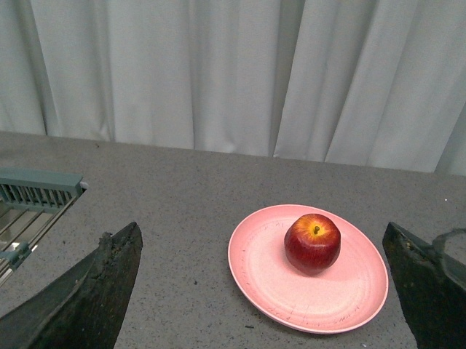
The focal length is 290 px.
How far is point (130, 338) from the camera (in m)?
0.340
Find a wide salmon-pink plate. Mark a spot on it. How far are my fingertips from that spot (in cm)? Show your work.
Where the fingertips would meet: at (262, 231), depth: about 10.2 cm
Wide salmon-pink plate: at (337, 301), depth: about 39.1 cm
Ahead = object depth - fingertip depth = 39.1 - 10.2 = 28.9 cm
Right of the fingertips: about 13.2 cm
Down from the fingertips: about 14.7 cm
Distance = sqrt(ahead^2 + right^2 + down^2) = sqrt(28.9^2 + 13.2^2 + 14.7^2) = 35.0 cm
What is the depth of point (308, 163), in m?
0.709
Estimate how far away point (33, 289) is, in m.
0.389
